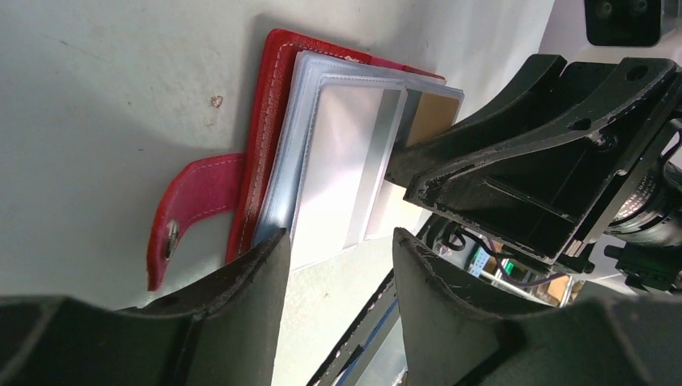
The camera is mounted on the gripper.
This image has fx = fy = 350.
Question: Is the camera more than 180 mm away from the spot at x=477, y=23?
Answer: Yes

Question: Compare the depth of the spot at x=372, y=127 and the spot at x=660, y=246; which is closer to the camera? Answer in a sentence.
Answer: The spot at x=372, y=127 and the spot at x=660, y=246 differ in depth, and the closer of them is the spot at x=372, y=127.

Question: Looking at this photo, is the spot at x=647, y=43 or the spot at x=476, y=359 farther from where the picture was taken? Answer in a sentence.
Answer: As for the spot at x=647, y=43 and the spot at x=476, y=359, the farther away is the spot at x=647, y=43.

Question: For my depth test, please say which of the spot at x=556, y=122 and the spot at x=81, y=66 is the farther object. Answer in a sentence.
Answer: When the spot at x=556, y=122 and the spot at x=81, y=66 are compared by camera distance, the farther is the spot at x=556, y=122.

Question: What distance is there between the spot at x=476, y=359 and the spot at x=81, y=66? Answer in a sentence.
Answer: The actual distance between the spot at x=476, y=359 and the spot at x=81, y=66 is close to 95 mm.

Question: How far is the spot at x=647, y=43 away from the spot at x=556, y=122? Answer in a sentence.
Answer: The spot at x=647, y=43 and the spot at x=556, y=122 sit about 81 mm from each other.

